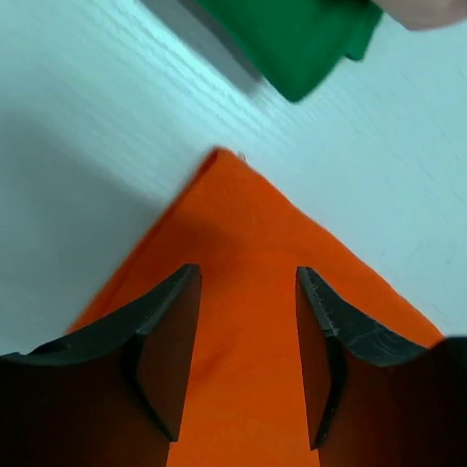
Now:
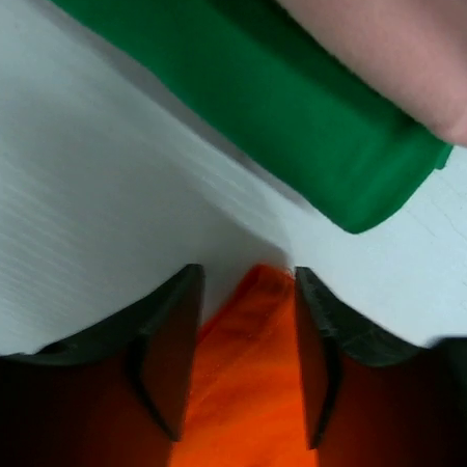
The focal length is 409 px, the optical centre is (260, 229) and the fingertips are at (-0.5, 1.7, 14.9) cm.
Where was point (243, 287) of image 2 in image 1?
[202, 167]
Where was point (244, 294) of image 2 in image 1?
[203, 174]
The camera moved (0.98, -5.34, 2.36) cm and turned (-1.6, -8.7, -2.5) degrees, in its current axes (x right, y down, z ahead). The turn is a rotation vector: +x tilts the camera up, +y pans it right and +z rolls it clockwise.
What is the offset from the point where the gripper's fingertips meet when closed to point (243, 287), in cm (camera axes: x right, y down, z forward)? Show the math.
In image 1: (202, 167)
Lens distortion: small
Without the rotation = (202, 167) rotated by (1.6, 8.7, 2.5) degrees = (267, 155)
Parallax in y = 155 - 287 = -132 px
Pixels from centre = 155 - 229 = -74 px
Depth = (focal length * move down - pixels from centre * move ahead) / parallax = (409 * (-5.34) - (-74) * 2.36) / (-132) = (-2184.06 - (-174.64)) / (-132) = -2009.42 / (-132) = 15.2 cm
Right of the camera = (x - centre x) * depth / focal length = (243 - 260) * 15.2 / 409 = -0.6 cm
Down from the camera = (y - centre y) * depth / focal length = (287 - 229) * 15.2 / 409 = 2.2 cm
From the fingertips = (right, down, depth) - fingertips = (-0.6, 2.2, 15.2) - (-0.5, 1.7, 14.9) = (-0.1, 0.5, 0.3) cm
If I closed now, would that point be between the fingertips? yes
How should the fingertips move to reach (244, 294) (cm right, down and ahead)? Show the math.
In image 1: (203, 174)
Lens distortion: small
Without the rotation = (203, 174) rotated by (1.6, 8.7, 2.5) degrees = (268, 162)
Parallax in y = 162 - 294 = -132 px
Pixels from centre = 162 - 229 = -67 px
Depth = (focal length * move down - pixels from centre * move ahead) / parallax = (409 * (-5.34) - (-67) * 2.36) / (-132) = (-2184.06 - (-158.12)) / (-132) = -2025.94 / (-132) = 15.3 cm
Right of the camera = (x - centre x) * depth / focal length = (244 - 260) * 15.3 / 409 = -0.6 cm
Down from the camera = (y - centre y) * depth / focal length = (294 - 229) * 15.3 / 409 = 2.4 cm
From the fingertips = (right, down, depth) - fingertips = (-0.6, 2.4, 15.3) - (-0.5, 1.7, 14.9) = (-0.1, 0.7, 0.4) cm
If I closed now, would that point be between the fingertips? yes
